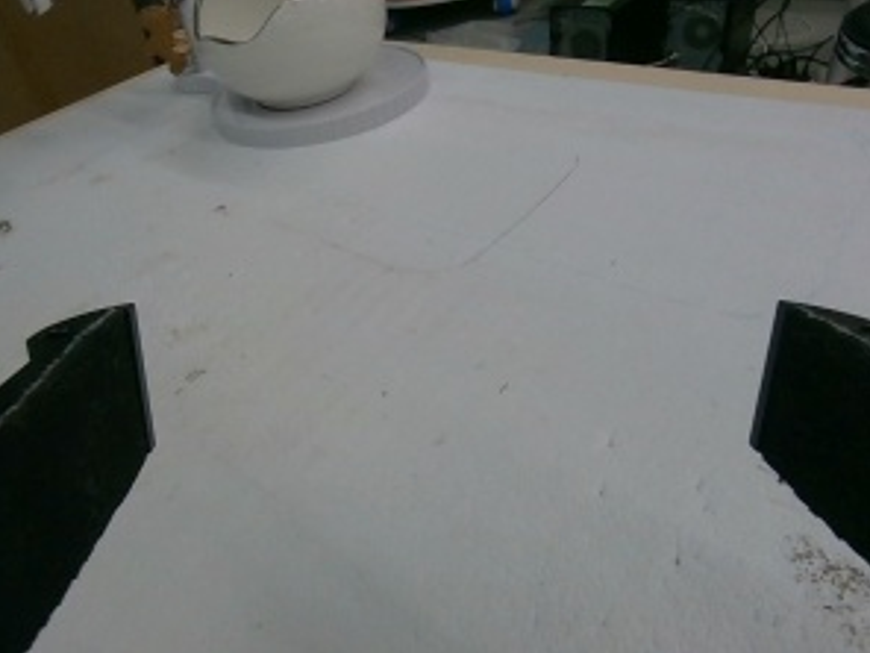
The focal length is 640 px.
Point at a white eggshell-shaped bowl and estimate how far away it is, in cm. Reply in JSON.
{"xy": [292, 16], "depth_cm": 39.0}
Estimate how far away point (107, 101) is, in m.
0.59
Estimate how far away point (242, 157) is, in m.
0.44
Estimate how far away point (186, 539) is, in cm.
20.5
